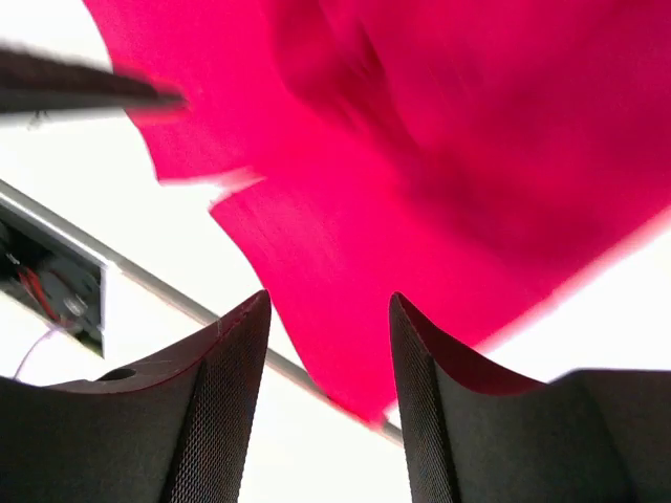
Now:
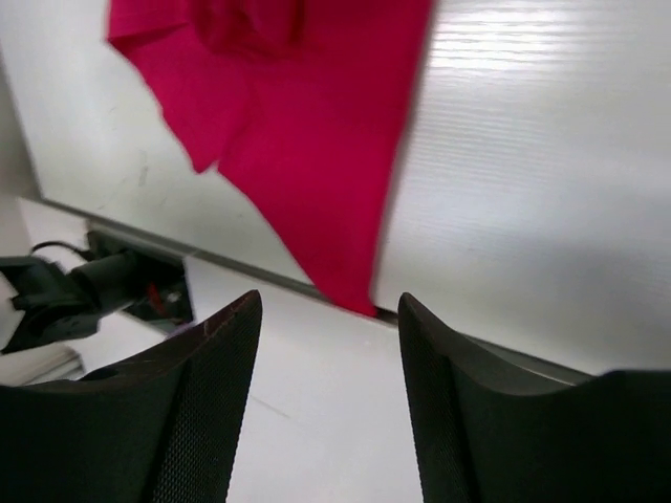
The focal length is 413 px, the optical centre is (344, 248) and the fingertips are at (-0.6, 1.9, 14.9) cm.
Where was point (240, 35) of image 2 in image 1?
[355, 89]
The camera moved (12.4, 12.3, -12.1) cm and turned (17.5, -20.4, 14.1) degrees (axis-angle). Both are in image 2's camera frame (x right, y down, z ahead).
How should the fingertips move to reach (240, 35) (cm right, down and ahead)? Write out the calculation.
In image 1: (355, 89)
Lens distortion: small
Corrected for the turn = (355, 89) rotated by (-17.5, 20.4, -14.1) degrees = (479, 201)
Shift in x = 479 - 240 = 239 px
Pixels from centre = 479 - 344 = 135 px
Depth = (focal length * move right - pixels from centre * move ahead) / shift = (413 * 12.4 - 135 * (-12.1)) / 239 = (5121.2 - (-1633.5)) / 239 = 6754.7 / 239 = 28.3 cm
Right of the camera: about -7.2 cm
Down from the camera: about -14.8 cm
From the fingertips = (right, down, depth) - fingertips = (-7.2, -14.8, 28.3) - (-0.6, 1.9, 14.9) = (-6.6, -16.7, 13.4) cm
Between the fingers? no
